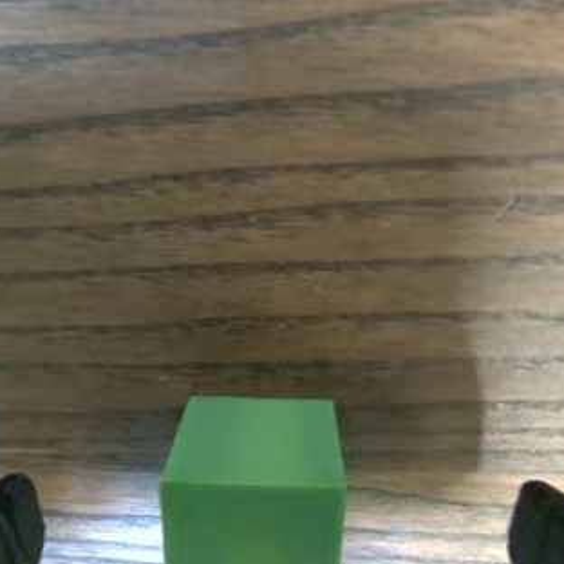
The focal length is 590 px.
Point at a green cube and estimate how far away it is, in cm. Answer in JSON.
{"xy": [252, 478], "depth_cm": 8.4}
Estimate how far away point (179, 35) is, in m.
0.090
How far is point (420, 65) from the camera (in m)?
0.091
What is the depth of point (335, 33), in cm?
9.0
